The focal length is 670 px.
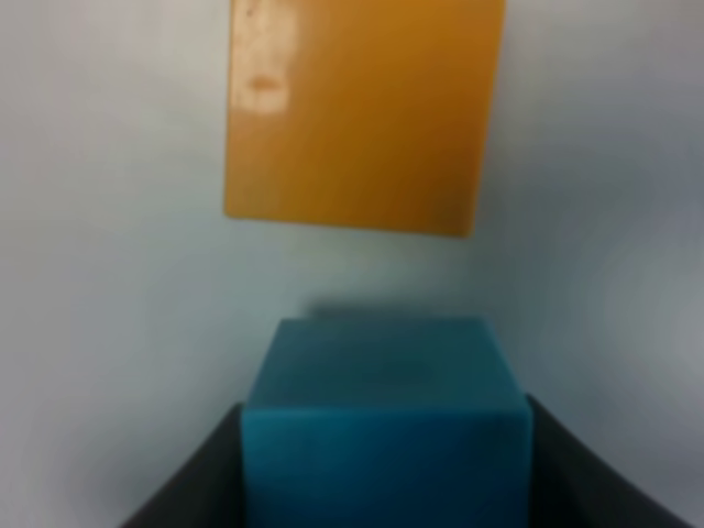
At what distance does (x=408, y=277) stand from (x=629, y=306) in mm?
54

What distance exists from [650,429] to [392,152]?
0.211 ft

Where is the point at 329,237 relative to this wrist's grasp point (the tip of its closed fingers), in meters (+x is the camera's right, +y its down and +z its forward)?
(-0.008, -0.036, 0.030)

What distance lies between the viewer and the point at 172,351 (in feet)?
0.50

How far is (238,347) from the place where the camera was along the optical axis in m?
0.15

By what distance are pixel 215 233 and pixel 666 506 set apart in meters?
0.10

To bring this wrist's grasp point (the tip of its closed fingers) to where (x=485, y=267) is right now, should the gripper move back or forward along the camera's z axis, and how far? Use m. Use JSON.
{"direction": "forward", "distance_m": 0.035}

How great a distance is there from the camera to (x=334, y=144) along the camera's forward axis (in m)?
0.13

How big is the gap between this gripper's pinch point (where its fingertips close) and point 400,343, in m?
0.02

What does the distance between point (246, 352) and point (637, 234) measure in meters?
0.09

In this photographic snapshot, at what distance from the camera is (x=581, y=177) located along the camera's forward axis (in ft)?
0.50

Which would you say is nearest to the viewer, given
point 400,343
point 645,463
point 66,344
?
point 645,463

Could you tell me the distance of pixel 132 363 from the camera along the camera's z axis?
0.502ft

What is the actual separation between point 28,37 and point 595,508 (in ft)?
0.44

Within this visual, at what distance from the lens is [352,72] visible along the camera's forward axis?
4.85 inches

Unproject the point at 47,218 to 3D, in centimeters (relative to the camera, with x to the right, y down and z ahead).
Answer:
(-6.5, -1.0, 14.4)

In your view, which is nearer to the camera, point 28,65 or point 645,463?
point 645,463

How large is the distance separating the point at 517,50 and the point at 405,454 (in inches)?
3.52

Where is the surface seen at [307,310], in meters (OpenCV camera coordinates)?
(-0.011, 0.011, 0.154)

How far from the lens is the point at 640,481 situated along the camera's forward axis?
0.10 m

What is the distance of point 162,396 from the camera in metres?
0.15

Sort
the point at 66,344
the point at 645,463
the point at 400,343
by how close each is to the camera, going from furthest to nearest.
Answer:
the point at 66,344
the point at 400,343
the point at 645,463

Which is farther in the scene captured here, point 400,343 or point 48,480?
point 48,480

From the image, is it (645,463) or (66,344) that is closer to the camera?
(645,463)

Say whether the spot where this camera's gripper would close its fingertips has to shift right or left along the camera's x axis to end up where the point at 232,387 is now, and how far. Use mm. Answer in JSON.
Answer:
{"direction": "left", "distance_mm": 31}

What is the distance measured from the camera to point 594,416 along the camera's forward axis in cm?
16.6

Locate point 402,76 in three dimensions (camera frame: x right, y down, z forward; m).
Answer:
(0.009, -0.035, 0.124)
